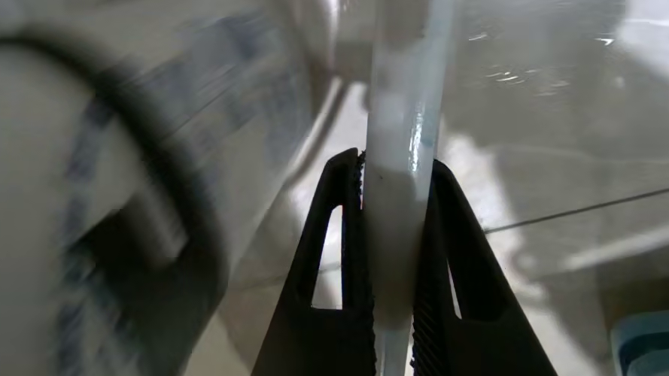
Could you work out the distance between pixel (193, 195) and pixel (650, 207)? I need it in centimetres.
Just about 24.6 centimetres.
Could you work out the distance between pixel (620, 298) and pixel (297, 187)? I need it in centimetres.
Just about 20.5 centimetres.
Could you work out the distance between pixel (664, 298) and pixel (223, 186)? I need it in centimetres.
Just about 27.4 centimetres.
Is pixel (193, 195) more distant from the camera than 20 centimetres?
no
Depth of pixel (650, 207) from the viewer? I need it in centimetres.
Approximately 26.1 centimetres.
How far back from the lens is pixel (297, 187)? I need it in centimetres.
About 29.1 centimetres from the camera.
